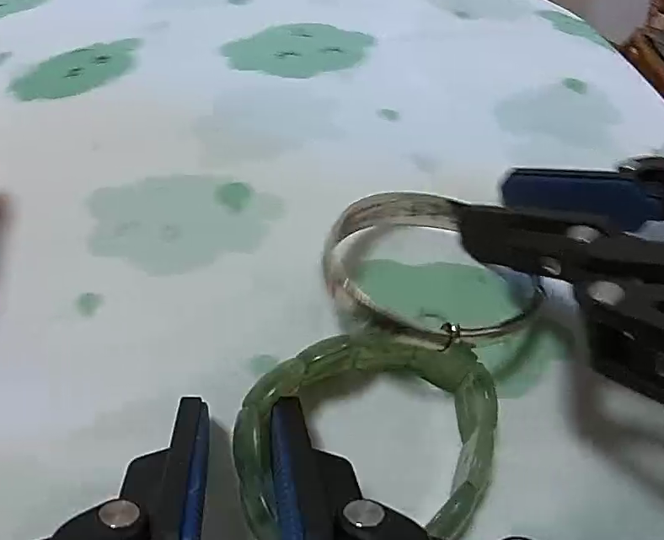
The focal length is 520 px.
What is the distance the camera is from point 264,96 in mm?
205

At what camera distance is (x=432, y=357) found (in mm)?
135

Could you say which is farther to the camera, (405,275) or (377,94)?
(377,94)

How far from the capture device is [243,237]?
0.527ft

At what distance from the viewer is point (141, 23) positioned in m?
0.238

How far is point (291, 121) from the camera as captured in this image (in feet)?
0.645

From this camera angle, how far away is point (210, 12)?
24.6 cm

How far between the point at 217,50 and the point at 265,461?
0.617 feet

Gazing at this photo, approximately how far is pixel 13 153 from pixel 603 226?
209 mm

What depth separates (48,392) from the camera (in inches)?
4.82

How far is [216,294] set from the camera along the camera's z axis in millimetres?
147

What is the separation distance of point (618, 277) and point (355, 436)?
0.243 ft

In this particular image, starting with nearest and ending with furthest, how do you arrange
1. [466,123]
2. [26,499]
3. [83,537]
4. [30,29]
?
1. [83,537]
2. [26,499]
3. [466,123]
4. [30,29]

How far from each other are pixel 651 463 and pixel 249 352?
0.123 m

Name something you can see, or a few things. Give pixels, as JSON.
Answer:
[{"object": "green jade bangle", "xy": [467, 423]}, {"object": "silver bangle", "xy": [350, 238]}]

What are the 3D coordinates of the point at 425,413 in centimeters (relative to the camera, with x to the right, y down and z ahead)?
(2.5, 3.7, 13.1)

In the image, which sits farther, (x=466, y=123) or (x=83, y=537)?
(x=466, y=123)

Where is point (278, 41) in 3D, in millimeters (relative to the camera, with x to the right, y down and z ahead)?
(-22, -109, 231)
